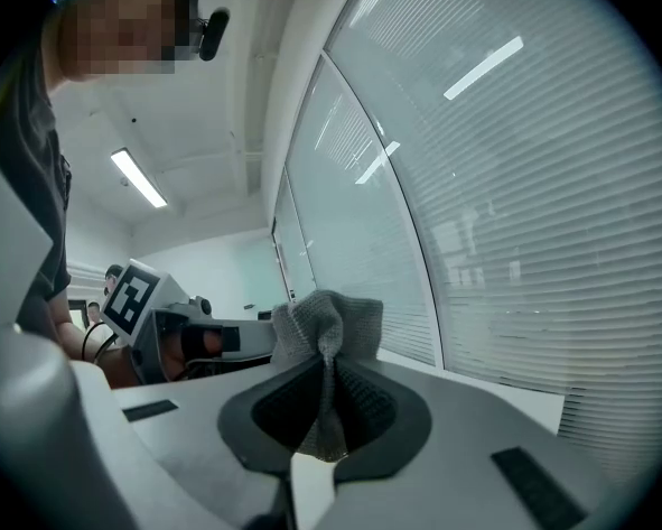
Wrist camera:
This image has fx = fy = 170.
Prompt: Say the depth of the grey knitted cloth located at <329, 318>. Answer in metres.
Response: around 0.108 m

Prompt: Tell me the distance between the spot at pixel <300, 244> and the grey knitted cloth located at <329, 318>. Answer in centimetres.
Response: around 155.1 cm

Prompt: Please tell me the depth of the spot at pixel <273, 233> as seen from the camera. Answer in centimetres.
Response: around 327.1 cm

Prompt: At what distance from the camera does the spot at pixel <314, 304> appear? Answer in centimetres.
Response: around 11.0 cm

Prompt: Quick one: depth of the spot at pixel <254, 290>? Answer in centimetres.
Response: around 304.6 cm

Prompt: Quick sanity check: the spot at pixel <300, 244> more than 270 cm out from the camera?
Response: no

